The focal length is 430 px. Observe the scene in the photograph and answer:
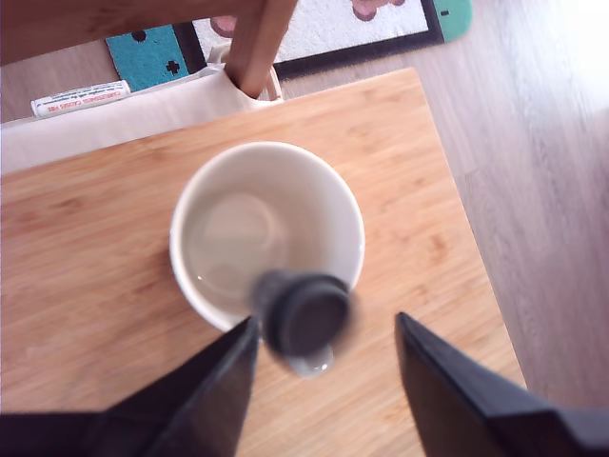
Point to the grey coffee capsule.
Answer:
[304,312]

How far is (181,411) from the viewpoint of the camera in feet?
0.263

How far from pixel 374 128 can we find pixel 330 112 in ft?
0.104

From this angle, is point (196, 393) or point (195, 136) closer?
point (196, 393)

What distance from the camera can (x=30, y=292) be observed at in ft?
0.701

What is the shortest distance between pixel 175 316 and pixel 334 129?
5.79 inches

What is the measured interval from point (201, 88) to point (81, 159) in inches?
8.11

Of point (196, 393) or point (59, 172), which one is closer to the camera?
point (196, 393)

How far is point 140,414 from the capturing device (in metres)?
0.078

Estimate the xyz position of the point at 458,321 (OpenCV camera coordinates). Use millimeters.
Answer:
(104, 65, 299)

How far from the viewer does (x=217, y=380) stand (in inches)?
3.77

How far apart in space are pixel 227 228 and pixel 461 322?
0.177 meters

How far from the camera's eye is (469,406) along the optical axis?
3.20 inches

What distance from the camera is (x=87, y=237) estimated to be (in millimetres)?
223

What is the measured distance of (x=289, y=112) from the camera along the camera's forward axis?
26.6 centimetres

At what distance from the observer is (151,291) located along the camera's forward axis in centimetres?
23.1

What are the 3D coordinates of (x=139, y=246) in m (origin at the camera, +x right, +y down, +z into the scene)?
(-0.090, 0.010, 0.231)

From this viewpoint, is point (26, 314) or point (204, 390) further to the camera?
point (26, 314)
